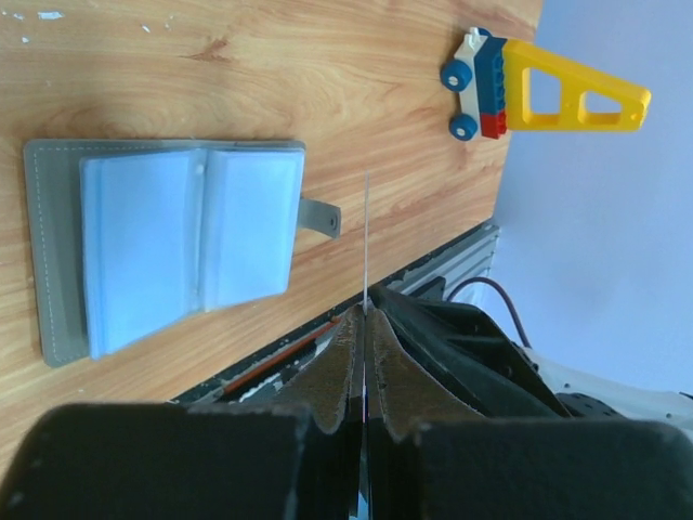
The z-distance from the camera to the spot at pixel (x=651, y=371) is 67.5 centimeters.
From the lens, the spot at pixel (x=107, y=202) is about 20.3 centimeters away.
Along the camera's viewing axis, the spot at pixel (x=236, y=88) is 25.8 centimeters out.
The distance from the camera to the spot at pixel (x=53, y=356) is 21.9 centimeters.
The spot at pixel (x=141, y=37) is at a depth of 20.9 centimeters.
